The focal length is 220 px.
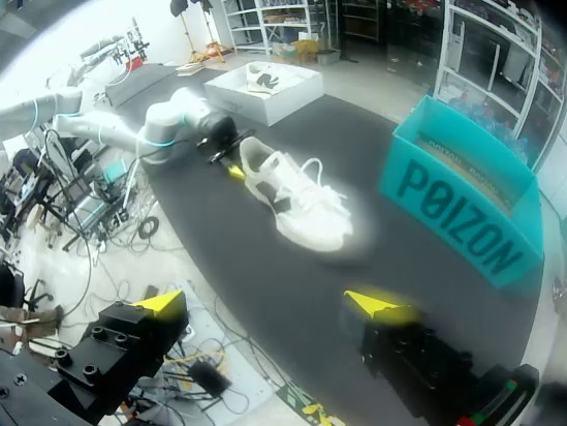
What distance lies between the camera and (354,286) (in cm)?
35.8

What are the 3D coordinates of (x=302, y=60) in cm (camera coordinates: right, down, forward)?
(33.3, -235.5, 277.9)

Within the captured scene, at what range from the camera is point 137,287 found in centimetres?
116.2

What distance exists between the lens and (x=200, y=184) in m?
0.539

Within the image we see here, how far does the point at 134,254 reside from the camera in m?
1.311

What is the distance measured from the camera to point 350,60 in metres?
2.978

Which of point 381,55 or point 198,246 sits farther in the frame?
point 381,55

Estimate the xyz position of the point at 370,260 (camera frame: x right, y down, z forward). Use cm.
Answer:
(16.4, 8.7, 38.2)

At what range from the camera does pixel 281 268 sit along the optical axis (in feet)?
1.291

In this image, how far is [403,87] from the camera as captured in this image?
2.339 meters

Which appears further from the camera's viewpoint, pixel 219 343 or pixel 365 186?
pixel 219 343

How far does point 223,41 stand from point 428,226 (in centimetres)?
555.9

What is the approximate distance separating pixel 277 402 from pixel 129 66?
15.716 feet

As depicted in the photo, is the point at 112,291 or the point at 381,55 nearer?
the point at 112,291

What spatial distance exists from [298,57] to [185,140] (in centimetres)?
300.9

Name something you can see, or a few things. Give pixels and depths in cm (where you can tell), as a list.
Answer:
- teal shoebox [460, 214]
- sneaker [294, 193]: 38.3 cm

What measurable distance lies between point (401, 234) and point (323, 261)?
6.87 inches

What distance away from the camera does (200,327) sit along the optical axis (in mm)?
925
